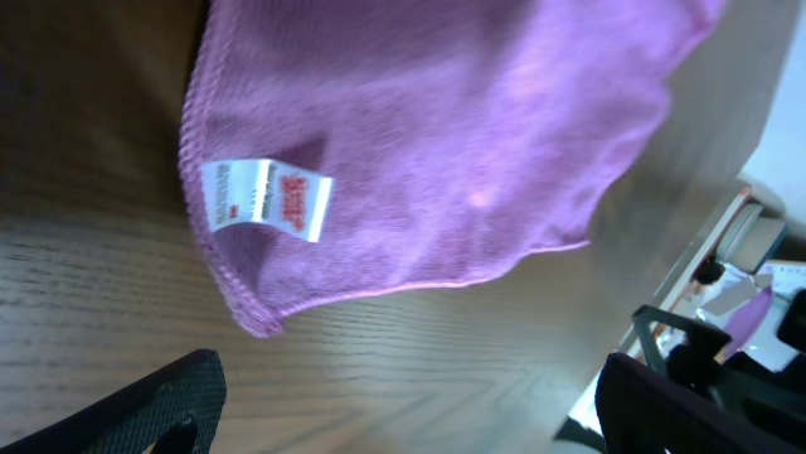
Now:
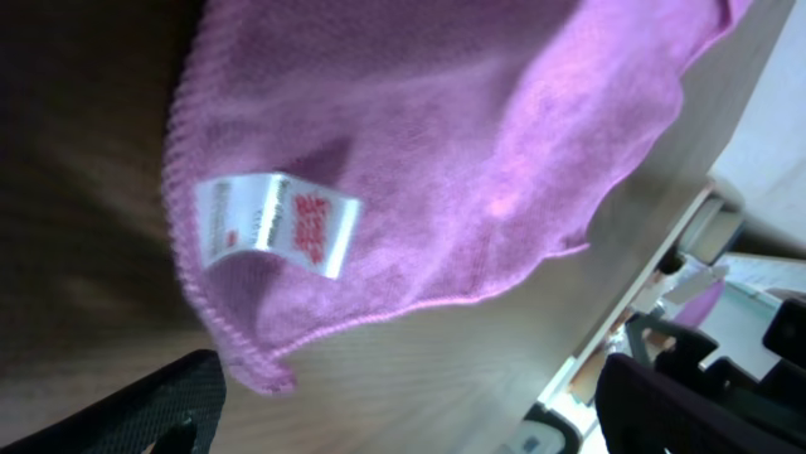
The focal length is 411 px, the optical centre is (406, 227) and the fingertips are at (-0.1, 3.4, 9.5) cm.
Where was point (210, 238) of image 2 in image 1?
[216, 209]
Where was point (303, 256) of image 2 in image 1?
[290, 225]
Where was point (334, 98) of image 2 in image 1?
[308, 100]
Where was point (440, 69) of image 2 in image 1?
[394, 75]
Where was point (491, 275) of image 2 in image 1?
[477, 261]
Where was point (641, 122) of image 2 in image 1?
[622, 121]
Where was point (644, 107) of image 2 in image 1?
[623, 107]
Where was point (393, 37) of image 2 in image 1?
[347, 49]
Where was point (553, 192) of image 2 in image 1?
[534, 185]
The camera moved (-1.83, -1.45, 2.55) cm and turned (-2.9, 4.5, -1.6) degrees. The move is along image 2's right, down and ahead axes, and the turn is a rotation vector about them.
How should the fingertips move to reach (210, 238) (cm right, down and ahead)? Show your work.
Same point in image 1: (216, 209)
Lens distortion: small
With the camera's turn undone = (216, 209) rotated by (2.9, -4.5, 1.6) degrees = (175, 181)
Shift in y = 181 − 238 = -57 px
Pixels from centre = 181 − 227 = -46 px
Depth = (focal length × move down − pixels from centre × move ahead) / shift = (411 × (-1.45) − (-46) × 2.55) / (-57) = (-595.95 − (-117.3)) / (-57) = -478.65 / (-57) = 8.4 cm
Right of the camera = (x − centre x) × depth / focal length = (210 − 406) × 8.4 / 411 = -4.0 cm
Down from the camera = (y − centre y) × depth / focal length = (238 − 227) × 8.4 / 411 = 0.2 cm
Offset = (right, down, depth) − fingertips = (-4.0, 0.2, 8.4) − (-0.1, 3.4, 9.5) = (-3.9, -3.2, -1.1) cm
Between the fingers? no
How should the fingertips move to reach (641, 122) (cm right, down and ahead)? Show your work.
Same point in image 1: (622, 121)
Lens distortion: small
With the camera's turn undone = (622, 121) rotated by (2.9, -4.5, 1.6) degrees = (588, 108)
Shift in x = 588 − 641 = -53 px
Pixels from centre = 588 − 406 = 182 px
Depth = (focal length × move right − pixels from centre × move ahead) / shift = (411 × (-1.83) − 182 × 2.55) / (-53) = (-752.13 − 464.1) / (-53) = -1216.23 / (-53) = 22.9 cm
Right of the camera ≈ 13.2 cm
Down from the camera ≈ -5.9 cm
Offset = (right, down, depth) − fingertips = (13.2, -5.9, 22.9) − (-0.1, 3.4, 9.5) = (13.3, -9.3, 13.4) cm
Between the fingers? no
